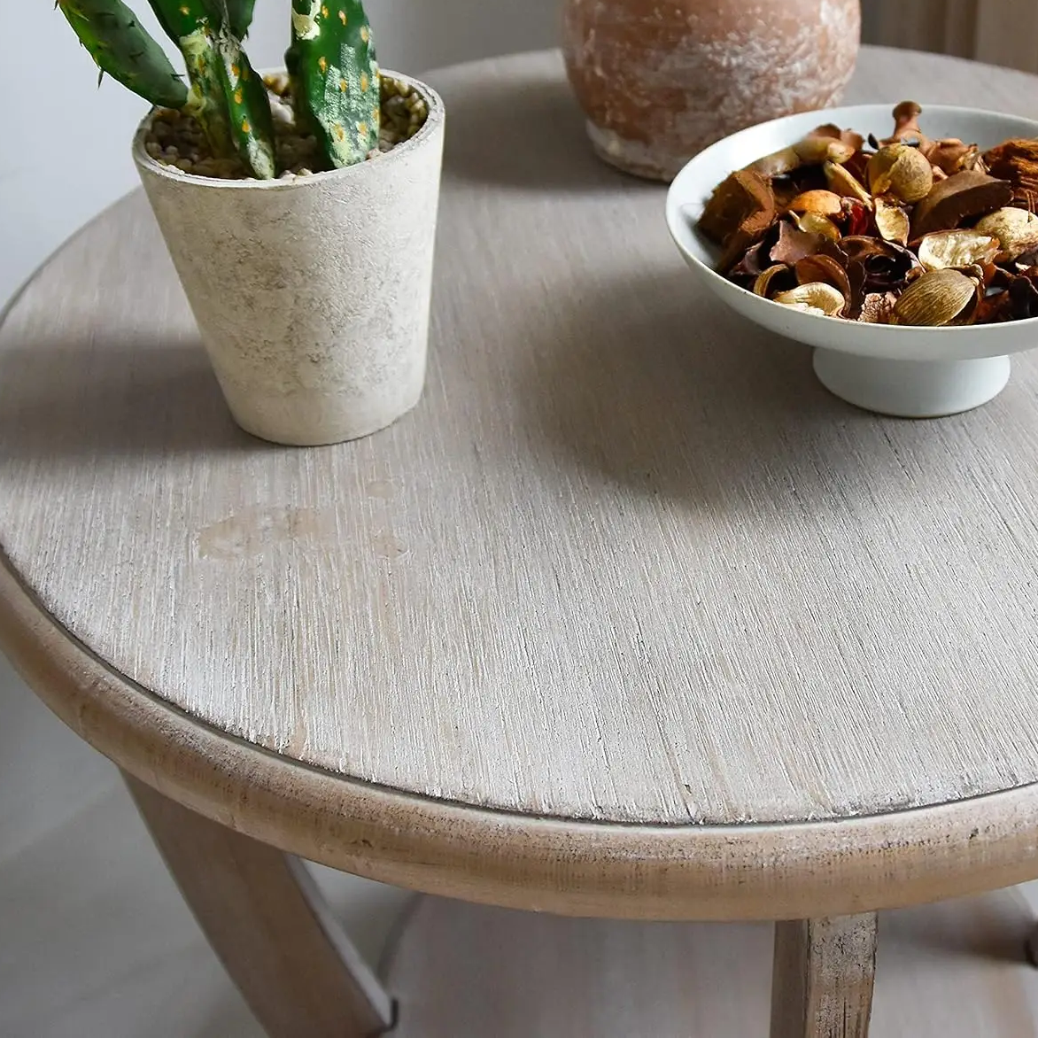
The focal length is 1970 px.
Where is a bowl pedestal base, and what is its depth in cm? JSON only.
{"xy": [910, 383], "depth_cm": 80.1}
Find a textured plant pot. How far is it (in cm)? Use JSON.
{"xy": [312, 285], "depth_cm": 77.5}
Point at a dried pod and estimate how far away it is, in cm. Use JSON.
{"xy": [960, 201], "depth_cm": 82.3}
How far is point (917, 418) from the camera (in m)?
0.811
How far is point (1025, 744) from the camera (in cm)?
65.9
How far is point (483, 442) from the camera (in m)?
0.815
